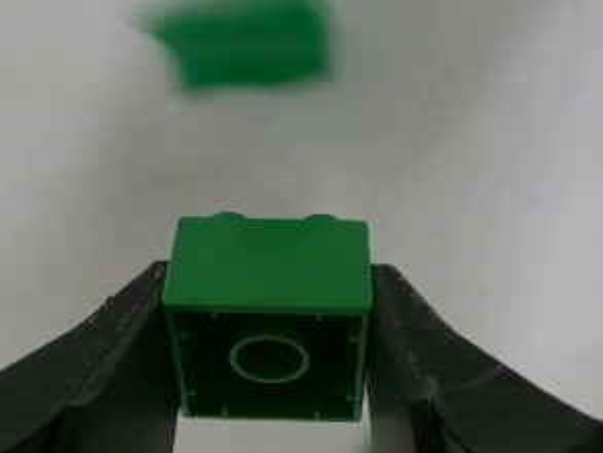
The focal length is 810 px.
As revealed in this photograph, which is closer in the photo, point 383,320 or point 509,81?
point 383,320

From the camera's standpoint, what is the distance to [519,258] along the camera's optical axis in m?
0.175

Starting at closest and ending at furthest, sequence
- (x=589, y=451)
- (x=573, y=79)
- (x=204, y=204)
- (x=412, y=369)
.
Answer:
1. (x=589, y=451)
2. (x=412, y=369)
3. (x=573, y=79)
4. (x=204, y=204)

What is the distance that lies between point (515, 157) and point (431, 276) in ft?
0.116

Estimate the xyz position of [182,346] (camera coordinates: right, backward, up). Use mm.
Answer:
(-20, -133, -20)

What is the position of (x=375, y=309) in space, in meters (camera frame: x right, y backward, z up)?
(0.011, -0.121, -0.012)

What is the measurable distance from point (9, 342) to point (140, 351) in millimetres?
109

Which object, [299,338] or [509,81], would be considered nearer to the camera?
[299,338]

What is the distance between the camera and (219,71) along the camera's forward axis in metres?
0.142

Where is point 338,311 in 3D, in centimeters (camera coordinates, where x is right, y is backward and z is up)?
(0.5, -12.0, -1.3)

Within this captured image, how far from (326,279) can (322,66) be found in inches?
1.48

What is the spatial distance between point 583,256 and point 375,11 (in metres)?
0.072

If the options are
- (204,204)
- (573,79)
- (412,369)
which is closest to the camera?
(412,369)

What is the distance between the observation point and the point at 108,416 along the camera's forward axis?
9.3cm

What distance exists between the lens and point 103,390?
9.2cm

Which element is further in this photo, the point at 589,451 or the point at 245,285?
the point at 245,285

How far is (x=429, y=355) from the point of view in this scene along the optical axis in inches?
3.89

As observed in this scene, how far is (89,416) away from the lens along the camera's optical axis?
0.085m

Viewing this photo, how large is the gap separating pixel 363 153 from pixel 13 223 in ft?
0.265

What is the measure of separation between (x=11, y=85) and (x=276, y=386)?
0.080 metres

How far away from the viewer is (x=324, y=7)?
0.466ft

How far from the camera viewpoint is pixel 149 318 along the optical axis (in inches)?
4.63

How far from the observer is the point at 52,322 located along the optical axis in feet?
0.657
